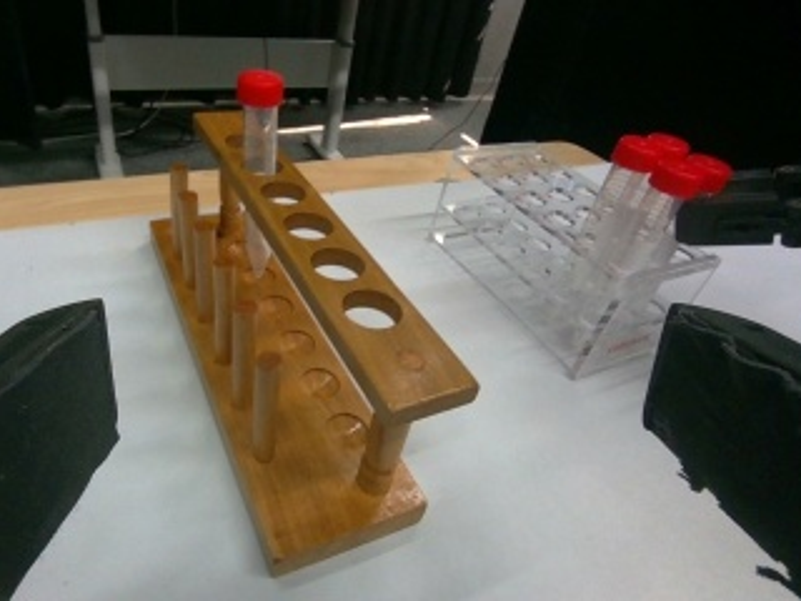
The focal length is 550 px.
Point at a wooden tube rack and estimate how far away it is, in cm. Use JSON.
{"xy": [369, 374], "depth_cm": 17.8}
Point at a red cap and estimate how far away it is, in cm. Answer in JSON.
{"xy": [259, 86], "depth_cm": 24.4}
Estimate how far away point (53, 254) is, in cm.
34.1
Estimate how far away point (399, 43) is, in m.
2.30
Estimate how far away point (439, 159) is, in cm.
59.0
